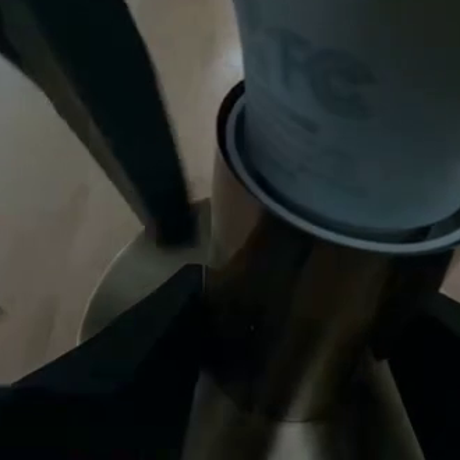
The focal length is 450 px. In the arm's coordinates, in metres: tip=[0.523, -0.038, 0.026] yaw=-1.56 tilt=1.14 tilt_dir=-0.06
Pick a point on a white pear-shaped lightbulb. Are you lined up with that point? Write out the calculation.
White pear-shaped lightbulb: pixel (358, 98)
Spot straight below the gripper: (273, 341)
Offset right in the image ≈ -0.007 m (as if seen from straight overhead; perspective puts the point's pixel right of the landing spot)
Offset up in the image ≈ -0.021 m (as if seen from straight overhead; perspective puts the point's pixel above the landing spot)
Image right, in the arm's axes = (cos(yaw), sin(yaw)) = (cos(-1.56), sin(-1.56)) = (0.011, -1.000)
Image up, in the arm's axes = (-sin(yaw), cos(yaw)) = (1.000, 0.011)
Move = offset right · image right + offset up · image up = -0.007 · (0.011, -1.000) + (-0.021) · (1.000, 0.011) = (-0.021, 0.007) m
Target = tip + move = (0.523, -0.038) + (-0.021, 0.007) = (0.502, -0.031) m
Length of the move = √((-0.021)² + 0.007²) = 0.022 m
Lined up (within 0.02 m)? 0.022 ≥ 0.02, so no
